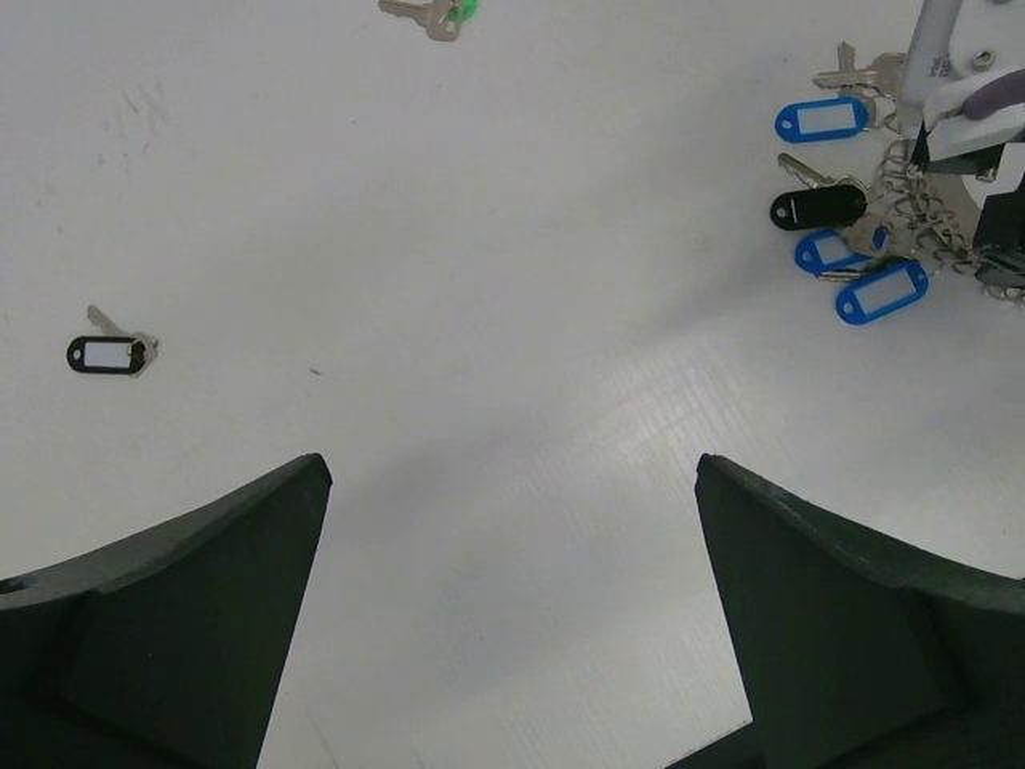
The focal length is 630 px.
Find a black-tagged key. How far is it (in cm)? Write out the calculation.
Pixel: (827, 207)
Opposite edges: (770, 215), (867, 202)
Size in the image = √((867 − 770)² + (215 − 202)²) = 98 px
Actual size ≈ 5.1 cm
Distance = focal length × actual size ÷ size in the image = 630 × 5.1 ÷ 98 = 32.8 cm
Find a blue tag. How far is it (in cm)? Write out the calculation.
Pixel: (830, 119)
Opposite edges: (775, 127), (869, 114)
Size in the image = √((869 − 775)² + (127 − 114)²) = 95 px
Actual size ≈ 5.1 cm
Distance = focal length × actual size ÷ size in the image = 630 × 5.1 ÷ 95 = 33.8 cm
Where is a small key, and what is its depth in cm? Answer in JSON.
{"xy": [881, 76], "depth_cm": 34.5}
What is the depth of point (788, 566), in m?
0.099
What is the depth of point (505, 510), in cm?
33.8
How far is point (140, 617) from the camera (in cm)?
7.7
